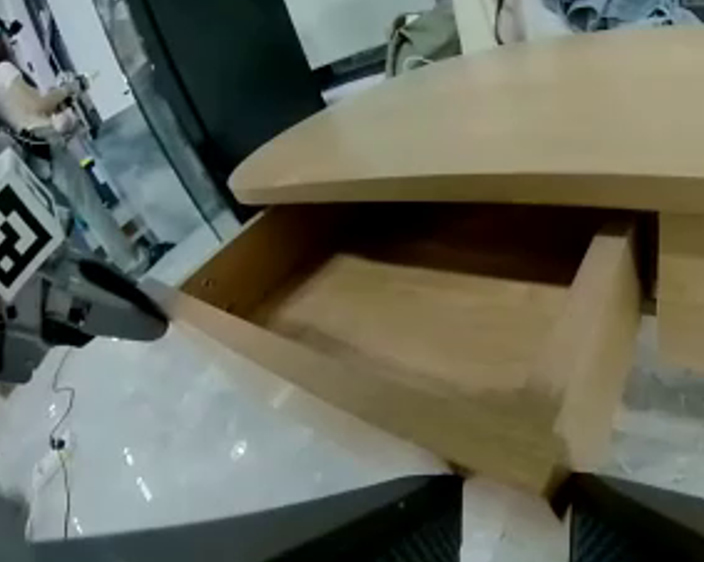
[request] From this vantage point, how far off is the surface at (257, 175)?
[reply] The depth is 13.7 inches.
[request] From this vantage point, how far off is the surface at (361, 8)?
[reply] The depth is 48.7 inches.
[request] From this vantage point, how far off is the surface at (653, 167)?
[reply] The depth is 3.9 inches.
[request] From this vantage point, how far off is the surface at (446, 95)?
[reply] The depth is 11.1 inches.
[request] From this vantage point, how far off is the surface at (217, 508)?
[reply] The depth is 27.1 inches.
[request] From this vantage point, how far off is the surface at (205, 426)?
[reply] The depth is 35.0 inches.
